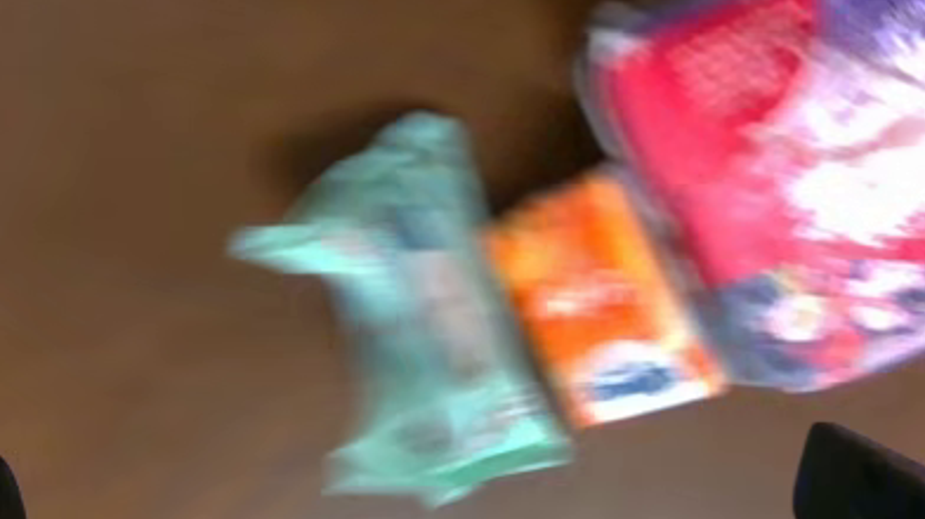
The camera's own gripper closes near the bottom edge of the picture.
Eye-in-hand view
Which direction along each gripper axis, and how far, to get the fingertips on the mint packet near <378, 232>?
The fingertips will meet the mint packet near <378, 232> after a gripper-frame move of 5mm to the left, 34mm down and 156mm forward.
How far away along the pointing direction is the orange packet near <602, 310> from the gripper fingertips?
It's 142mm.
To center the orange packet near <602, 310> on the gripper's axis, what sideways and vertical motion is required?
It's 68mm to the right and 55mm down in the gripper's frame.
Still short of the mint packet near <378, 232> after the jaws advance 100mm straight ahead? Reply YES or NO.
YES
